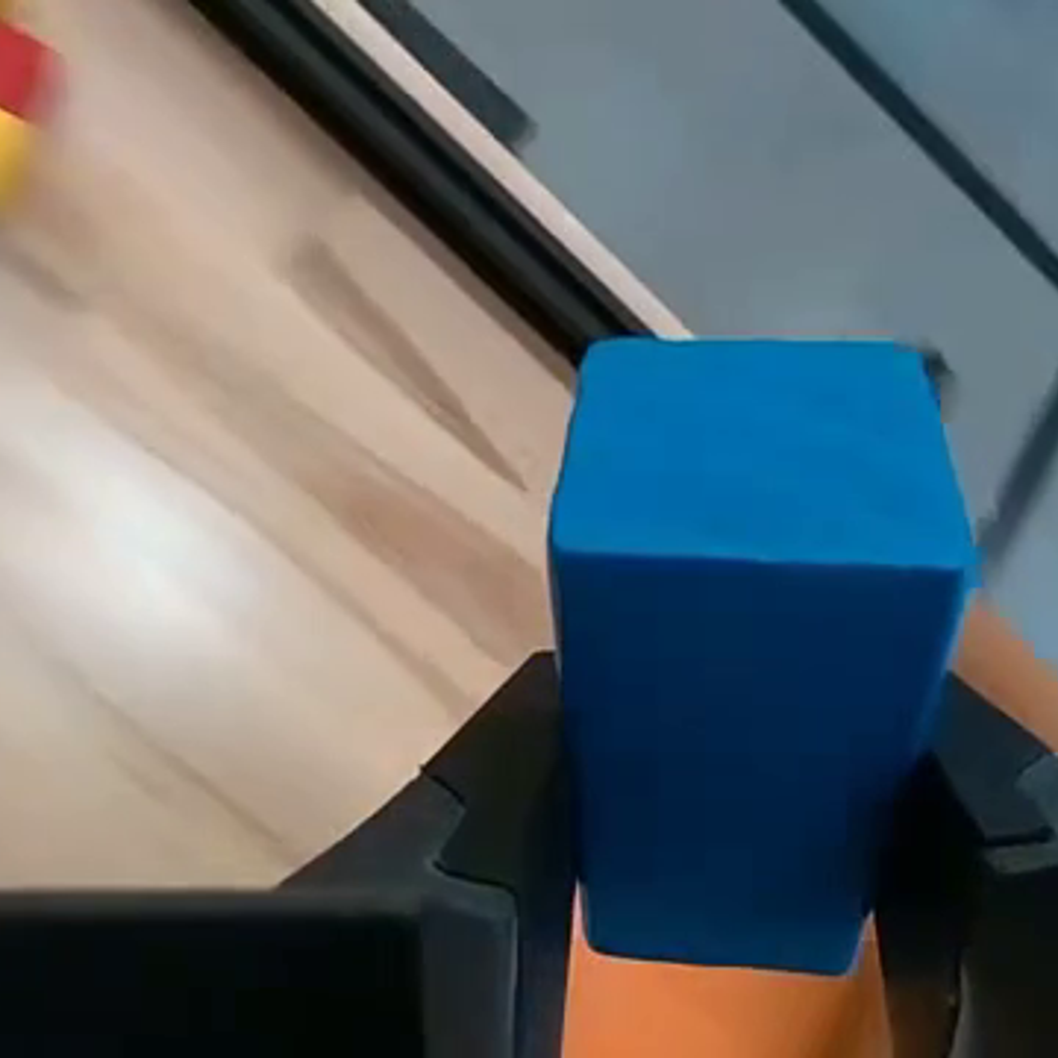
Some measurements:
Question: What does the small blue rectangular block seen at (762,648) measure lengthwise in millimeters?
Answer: That's around 62 mm.

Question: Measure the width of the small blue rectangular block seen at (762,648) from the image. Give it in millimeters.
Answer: Somewhere near 29 mm.

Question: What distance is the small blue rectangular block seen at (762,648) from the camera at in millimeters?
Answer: About 71 mm from the camera.

